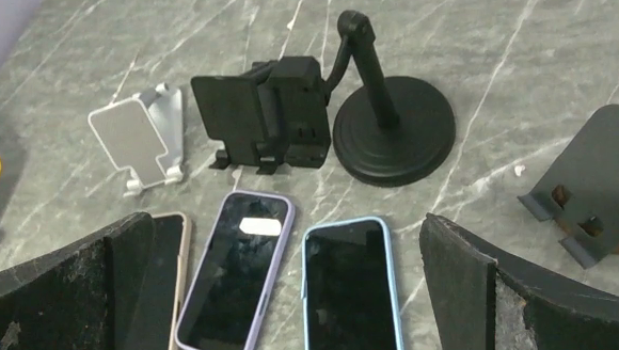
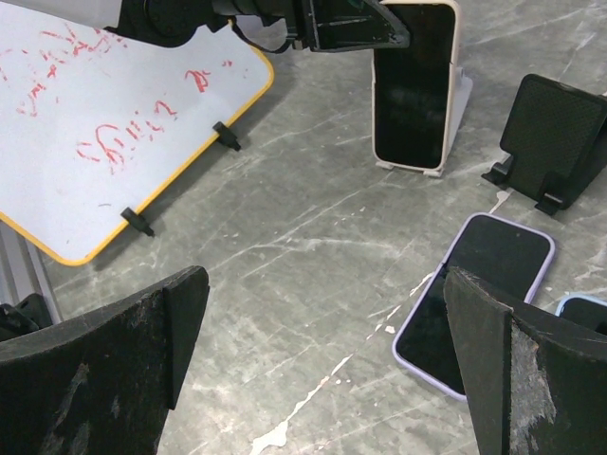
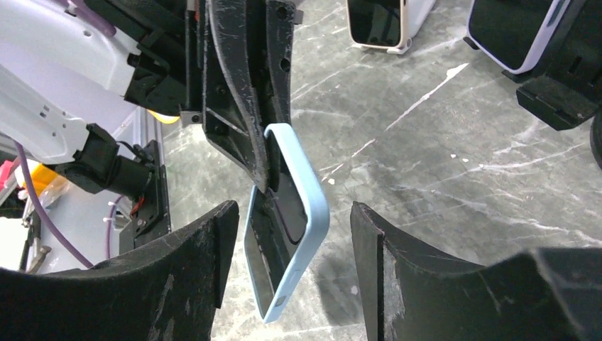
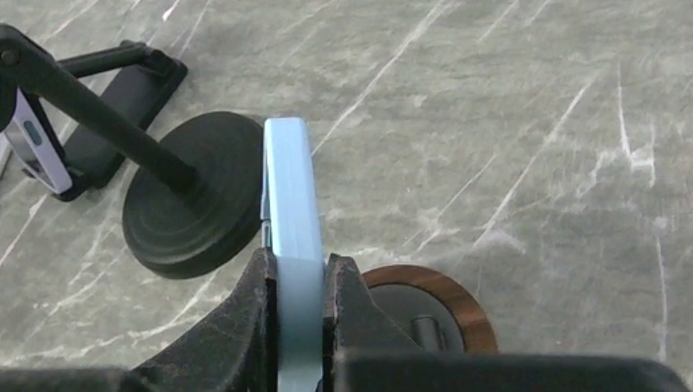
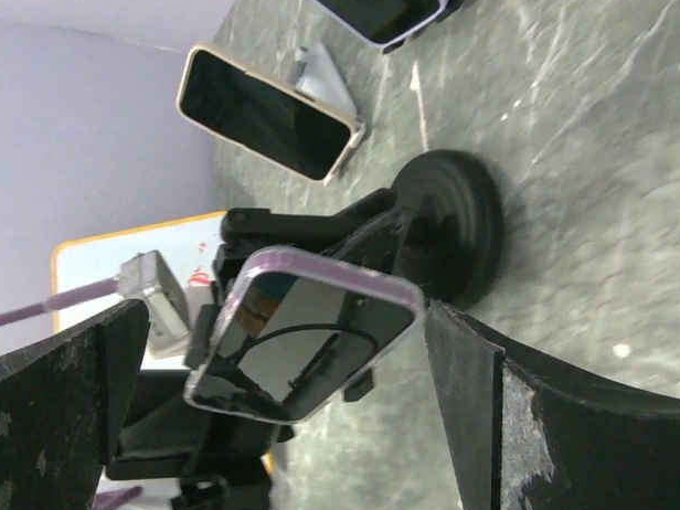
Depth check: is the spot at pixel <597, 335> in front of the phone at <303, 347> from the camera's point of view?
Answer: No.
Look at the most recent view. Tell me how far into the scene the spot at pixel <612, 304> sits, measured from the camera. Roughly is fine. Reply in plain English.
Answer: Its depth is about 246 millimeters.
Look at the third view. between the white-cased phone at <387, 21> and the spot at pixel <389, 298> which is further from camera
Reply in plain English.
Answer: The white-cased phone at <387, 21> is further.
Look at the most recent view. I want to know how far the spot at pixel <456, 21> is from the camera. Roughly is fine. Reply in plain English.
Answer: Roughly 325 millimeters.
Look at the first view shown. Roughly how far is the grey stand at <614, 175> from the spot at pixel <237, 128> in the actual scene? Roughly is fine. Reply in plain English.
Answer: 299 millimeters or so.
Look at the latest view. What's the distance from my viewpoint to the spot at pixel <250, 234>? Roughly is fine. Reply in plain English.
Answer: Looks like 268 millimeters.
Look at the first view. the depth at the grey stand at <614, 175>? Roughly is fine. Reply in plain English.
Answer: It's roughly 298 millimeters from the lens.
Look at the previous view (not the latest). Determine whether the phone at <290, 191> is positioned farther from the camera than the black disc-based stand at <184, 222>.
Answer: No.
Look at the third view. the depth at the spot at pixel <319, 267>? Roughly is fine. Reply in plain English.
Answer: Somewhere near 298 millimeters.
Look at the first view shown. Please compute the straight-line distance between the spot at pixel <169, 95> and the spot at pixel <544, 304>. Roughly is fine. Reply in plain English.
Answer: ~523 millimeters
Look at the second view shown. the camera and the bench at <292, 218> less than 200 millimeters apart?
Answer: No.
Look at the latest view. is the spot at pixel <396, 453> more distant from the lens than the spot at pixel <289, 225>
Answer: Yes.
